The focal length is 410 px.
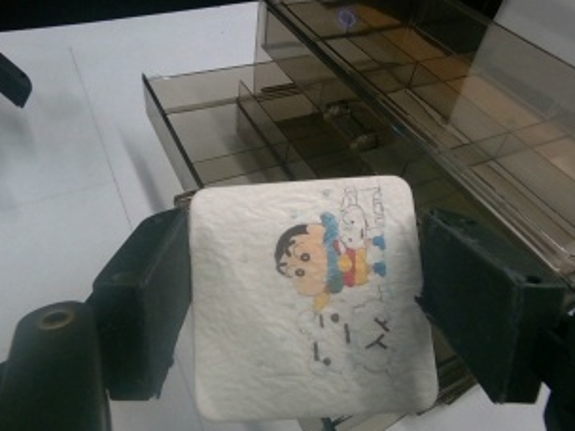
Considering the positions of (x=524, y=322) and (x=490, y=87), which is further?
(x=490, y=87)

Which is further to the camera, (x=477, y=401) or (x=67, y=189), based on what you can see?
(x=67, y=189)

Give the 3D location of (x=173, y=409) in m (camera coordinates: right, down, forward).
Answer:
(-0.053, 0.089, 0.186)

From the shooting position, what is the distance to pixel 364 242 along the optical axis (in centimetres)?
8.5

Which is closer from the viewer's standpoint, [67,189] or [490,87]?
[490,87]

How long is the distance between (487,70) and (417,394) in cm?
21.2

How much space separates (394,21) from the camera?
28.6 cm

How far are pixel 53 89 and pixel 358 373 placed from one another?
358 millimetres

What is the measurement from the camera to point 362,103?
190 mm

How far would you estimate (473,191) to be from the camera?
14.6 cm

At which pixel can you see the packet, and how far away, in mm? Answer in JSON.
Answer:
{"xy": [277, 339], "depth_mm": 81}

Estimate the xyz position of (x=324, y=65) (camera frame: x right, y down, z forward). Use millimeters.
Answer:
(19, -76, 209)

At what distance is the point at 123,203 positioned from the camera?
26.5 cm

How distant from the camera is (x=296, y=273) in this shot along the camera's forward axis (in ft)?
0.27

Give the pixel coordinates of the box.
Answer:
(475, 121)

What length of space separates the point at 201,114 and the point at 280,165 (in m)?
0.07

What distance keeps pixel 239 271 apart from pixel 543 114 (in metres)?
0.20

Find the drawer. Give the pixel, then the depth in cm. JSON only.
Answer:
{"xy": [220, 144], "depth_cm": 29.0}

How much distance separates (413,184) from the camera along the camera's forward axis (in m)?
0.17

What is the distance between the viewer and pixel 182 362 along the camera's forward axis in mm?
201
